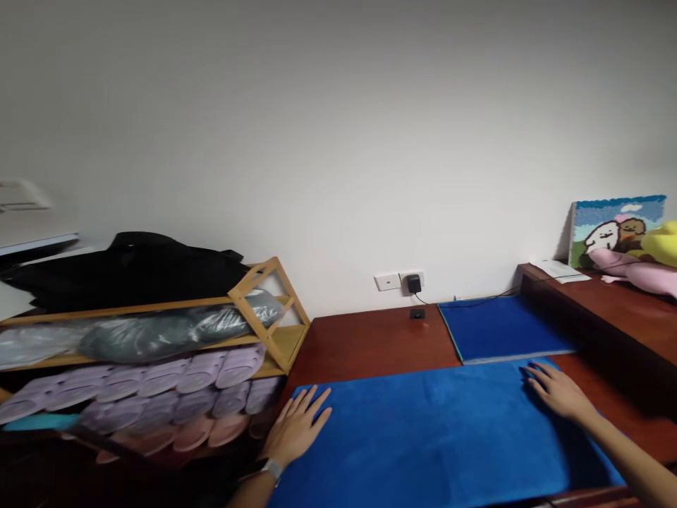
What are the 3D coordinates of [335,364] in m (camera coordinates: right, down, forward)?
(0.004, 0.423, 0.698)

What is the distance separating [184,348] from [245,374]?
18.4cm

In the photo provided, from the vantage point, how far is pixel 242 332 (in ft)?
2.23

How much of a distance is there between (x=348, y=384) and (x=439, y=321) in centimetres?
35.6

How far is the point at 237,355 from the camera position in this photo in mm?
822

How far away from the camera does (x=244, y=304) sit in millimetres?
604

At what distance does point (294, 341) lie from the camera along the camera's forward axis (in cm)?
85.3

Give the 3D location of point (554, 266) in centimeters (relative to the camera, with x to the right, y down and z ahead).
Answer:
(76.1, 6.1, 62.0)

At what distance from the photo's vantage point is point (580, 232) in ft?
1.80

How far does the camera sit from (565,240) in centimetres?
59.9

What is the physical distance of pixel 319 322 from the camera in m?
0.92

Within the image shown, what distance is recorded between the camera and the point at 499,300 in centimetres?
72.3

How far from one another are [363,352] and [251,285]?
16.05 inches

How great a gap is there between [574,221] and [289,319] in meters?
1.11

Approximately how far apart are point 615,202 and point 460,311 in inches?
28.02

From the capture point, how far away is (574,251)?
1.892ft

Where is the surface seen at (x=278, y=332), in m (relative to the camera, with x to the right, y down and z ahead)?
(-0.190, 0.368, 0.922)

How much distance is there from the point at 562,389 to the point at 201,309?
88.4cm
